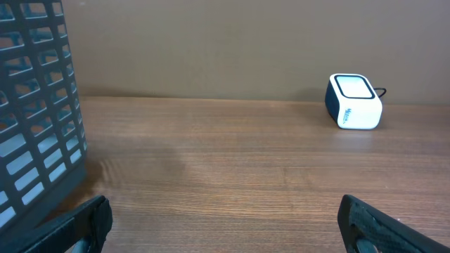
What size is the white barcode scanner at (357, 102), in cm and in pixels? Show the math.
True size ~ 11.6 cm
Edges: (326, 96), (381, 107)
Apparent size = sqrt((381 - 326)**2 + (107 - 96)**2) = 56 px
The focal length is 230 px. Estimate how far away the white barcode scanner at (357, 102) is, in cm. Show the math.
Depth = focal length * true size / apparent size = 230 * 11.6 / 56 = 47.6 cm
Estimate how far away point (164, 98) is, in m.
0.62
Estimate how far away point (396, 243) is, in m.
0.06
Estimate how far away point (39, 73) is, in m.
0.24
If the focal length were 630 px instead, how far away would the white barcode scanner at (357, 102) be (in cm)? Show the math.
Depth = focal length * true size / apparent size = 630 * 11.6 / 56 = 130.5 cm
